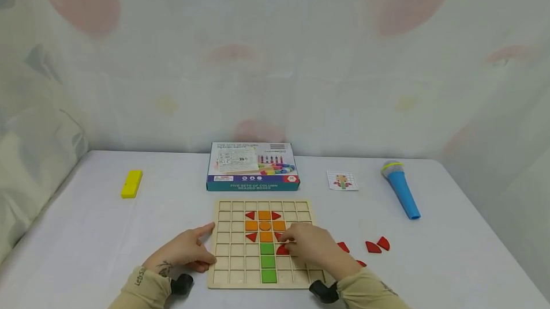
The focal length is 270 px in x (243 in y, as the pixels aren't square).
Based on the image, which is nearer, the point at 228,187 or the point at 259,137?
the point at 228,187

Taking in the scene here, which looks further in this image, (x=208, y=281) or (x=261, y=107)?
(x=261, y=107)

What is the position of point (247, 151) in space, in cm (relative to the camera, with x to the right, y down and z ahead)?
(-7.5, -1.0, 74.0)

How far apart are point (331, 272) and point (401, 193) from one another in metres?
0.348

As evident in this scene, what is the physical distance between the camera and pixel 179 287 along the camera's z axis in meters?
0.446

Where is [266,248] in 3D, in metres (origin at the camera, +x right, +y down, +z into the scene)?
(-0.016, 0.211, 0.539)

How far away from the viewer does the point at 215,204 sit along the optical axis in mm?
615

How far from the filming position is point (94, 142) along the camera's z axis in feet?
2.418

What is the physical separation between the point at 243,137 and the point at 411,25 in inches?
18.61

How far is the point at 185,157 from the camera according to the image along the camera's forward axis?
29.53 inches

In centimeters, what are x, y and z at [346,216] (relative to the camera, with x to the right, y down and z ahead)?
(16.2, 15.8, 63.3)

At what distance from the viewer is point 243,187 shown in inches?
25.62

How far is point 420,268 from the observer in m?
0.533

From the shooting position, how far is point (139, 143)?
758mm

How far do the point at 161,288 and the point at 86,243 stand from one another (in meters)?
0.253

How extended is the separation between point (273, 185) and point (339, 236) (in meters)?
0.196

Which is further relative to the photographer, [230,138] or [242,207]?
[230,138]

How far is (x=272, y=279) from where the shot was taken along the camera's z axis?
49.0 centimetres

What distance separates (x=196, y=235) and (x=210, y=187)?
0.169 m

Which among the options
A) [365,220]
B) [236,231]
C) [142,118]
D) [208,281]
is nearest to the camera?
[208,281]

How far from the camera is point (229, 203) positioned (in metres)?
0.618

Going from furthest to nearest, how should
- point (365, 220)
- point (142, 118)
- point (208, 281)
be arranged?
point (142, 118), point (365, 220), point (208, 281)

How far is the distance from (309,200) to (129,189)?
1.455ft
